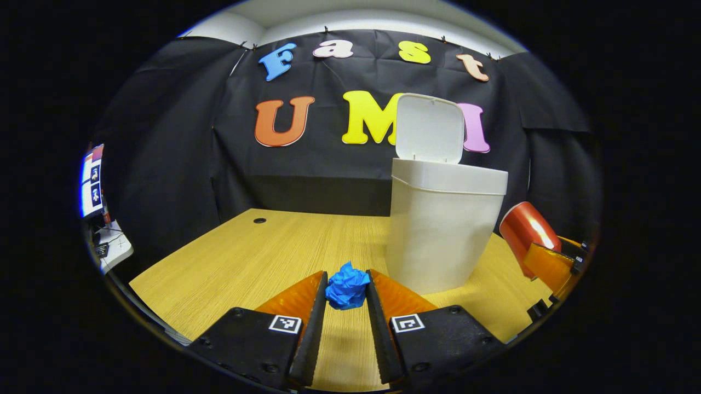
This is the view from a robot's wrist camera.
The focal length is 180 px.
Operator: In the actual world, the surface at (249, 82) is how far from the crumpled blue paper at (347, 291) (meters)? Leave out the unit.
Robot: 1.08
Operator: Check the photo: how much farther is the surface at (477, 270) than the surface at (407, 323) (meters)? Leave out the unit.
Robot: 0.26
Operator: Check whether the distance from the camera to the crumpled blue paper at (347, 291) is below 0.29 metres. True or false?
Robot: True.
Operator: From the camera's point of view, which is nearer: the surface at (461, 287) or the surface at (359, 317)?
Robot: surface at (359, 317)
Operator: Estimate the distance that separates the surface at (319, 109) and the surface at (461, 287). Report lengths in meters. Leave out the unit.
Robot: 0.86
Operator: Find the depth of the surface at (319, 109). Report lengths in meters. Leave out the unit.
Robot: 0.67
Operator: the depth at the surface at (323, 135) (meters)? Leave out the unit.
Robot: 0.69
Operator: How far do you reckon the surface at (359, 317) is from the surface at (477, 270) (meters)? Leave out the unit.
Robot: 0.33
